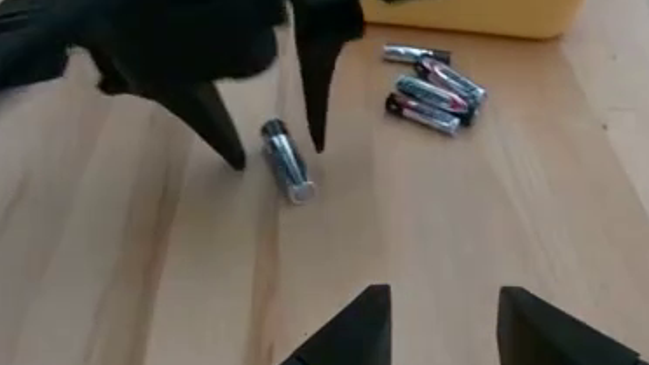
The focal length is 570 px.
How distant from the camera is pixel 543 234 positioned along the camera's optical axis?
260 millimetres

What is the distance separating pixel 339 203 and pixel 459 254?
0.062 m

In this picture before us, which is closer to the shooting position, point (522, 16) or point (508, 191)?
point (508, 191)

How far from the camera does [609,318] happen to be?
228mm

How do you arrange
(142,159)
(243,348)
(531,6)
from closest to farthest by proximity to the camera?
(243,348) → (142,159) → (531,6)

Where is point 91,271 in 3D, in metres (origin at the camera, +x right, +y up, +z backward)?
(-0.094, -0.037, -0.243)

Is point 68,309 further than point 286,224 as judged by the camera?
No

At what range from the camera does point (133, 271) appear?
24.3 centimetres

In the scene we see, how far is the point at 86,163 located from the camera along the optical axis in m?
0.287

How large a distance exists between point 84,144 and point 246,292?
0.123 meters

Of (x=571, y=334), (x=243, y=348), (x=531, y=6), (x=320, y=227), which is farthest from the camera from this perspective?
(x=531, y=6)

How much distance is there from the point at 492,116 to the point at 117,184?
20.2 centimetres

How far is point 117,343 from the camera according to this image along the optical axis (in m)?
0.220

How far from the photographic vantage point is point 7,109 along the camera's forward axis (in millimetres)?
313

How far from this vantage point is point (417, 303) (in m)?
0.233

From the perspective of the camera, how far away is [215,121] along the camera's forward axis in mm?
260

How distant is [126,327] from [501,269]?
157 millimetres

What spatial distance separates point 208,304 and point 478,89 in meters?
0.189

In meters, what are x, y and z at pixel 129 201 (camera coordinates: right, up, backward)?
(-0.087, -0.009, -0.270)

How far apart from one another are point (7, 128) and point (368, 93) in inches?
7.37

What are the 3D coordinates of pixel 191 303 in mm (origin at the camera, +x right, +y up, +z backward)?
(-53, -48, -233)

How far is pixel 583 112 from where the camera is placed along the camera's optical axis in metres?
0.327

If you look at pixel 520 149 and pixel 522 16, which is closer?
pixel 520 149
